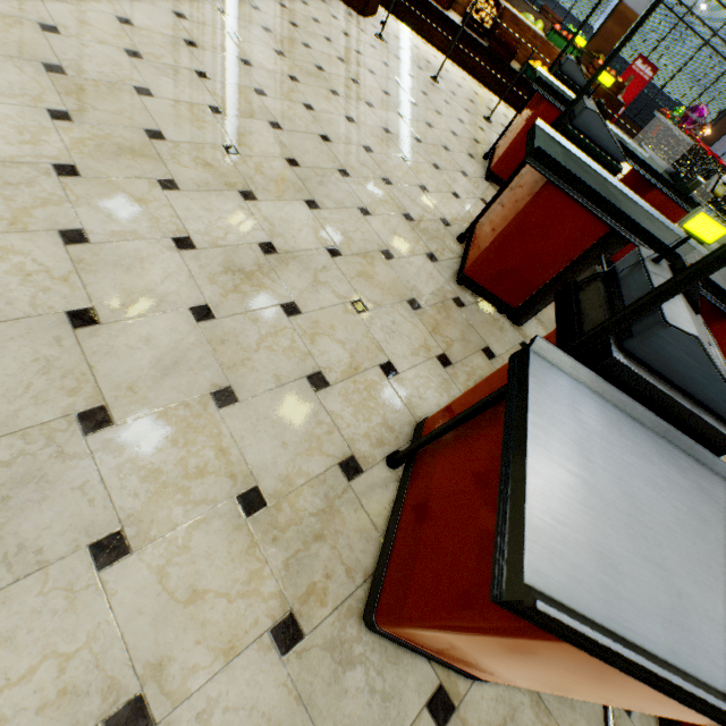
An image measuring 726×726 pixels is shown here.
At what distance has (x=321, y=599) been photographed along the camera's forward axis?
130 cm

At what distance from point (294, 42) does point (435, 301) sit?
348cm

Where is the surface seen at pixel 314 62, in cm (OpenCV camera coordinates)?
(-51, -316, 382)

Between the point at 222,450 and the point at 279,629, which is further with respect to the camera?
the point at 222,450

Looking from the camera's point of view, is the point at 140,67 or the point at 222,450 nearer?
the point at 222,450

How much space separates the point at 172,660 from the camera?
1.05m

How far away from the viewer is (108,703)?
3.15 feet

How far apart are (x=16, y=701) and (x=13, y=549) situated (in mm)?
361

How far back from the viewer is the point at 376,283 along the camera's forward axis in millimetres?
2367

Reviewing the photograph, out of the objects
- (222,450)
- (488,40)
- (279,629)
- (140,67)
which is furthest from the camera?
(488,40)

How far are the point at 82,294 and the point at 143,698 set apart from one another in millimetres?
1408

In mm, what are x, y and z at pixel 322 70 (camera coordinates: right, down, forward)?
(-422, -3062, 3805)

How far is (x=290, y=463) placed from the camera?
4.94 feet

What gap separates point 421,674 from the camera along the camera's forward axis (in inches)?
51.8

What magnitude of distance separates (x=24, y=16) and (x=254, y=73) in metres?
1.50

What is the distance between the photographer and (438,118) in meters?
4.67

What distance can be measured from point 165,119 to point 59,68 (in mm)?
573

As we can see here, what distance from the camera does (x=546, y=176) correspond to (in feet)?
6.83

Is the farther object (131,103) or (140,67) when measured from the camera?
(140,67)

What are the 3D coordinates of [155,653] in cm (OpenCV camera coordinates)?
(-60, 84, 105)

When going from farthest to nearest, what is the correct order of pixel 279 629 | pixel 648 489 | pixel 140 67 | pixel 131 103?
pixel 140 67 → pixel 131 103 → pixel 279 629 → pixel 648 489

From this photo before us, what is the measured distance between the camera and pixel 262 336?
177 centimetres

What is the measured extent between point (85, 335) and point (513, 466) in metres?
1.57
